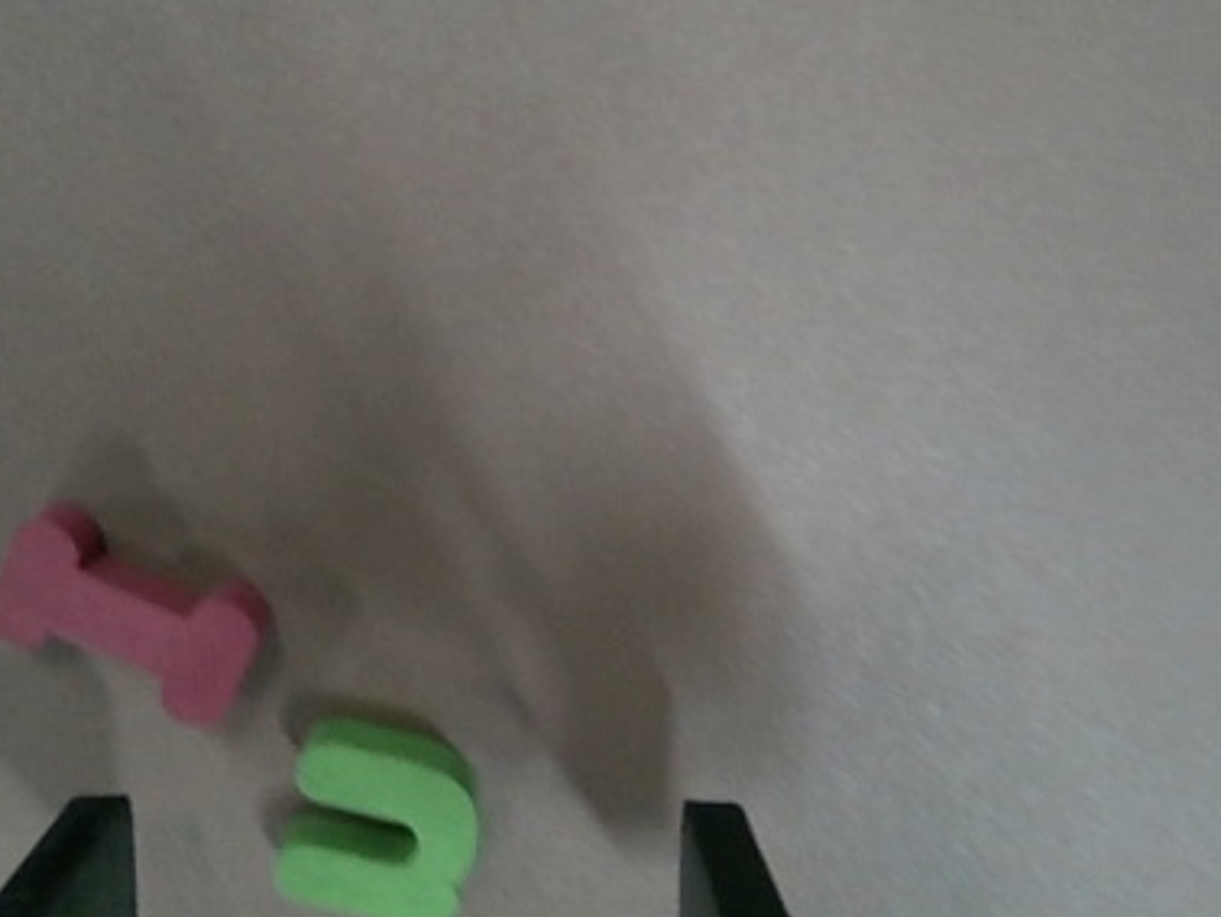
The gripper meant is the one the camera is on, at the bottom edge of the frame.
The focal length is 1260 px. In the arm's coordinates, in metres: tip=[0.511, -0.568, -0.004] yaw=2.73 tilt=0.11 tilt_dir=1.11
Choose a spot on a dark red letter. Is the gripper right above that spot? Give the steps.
Dark red letter: at (127, 614)
Going straight down, the gripper lands at: (404, 897)
Error right in the picture ≈ -0.031 m
Error up in the picture ≈ 0.043 m
Picture right, in the arm's axes = (cos(yaw), sin(yaw)) = (cos(2.73), sin(2.73)) = (-0.916, 0.400)
Picture up, in the arm's axes = (-sin(yaw), cos(yaw)) = (-0.400, -0.916)
Move = error right * picture right + error up * picture up = -0.031 * (-0.916, 0.400) + 0.043 * (-0.400, -0.916) = (0.011, -0.052) m
New position = tip + move = (0.511, -0.568) + (0.011, -0.052) = (0.522, -0.620) m
Length of the move = sqrt(0.011^2 + (-0.052)^2) = 0.053 m
Lined up (within 0.02 m)? 0.053 >= 0.02, so no
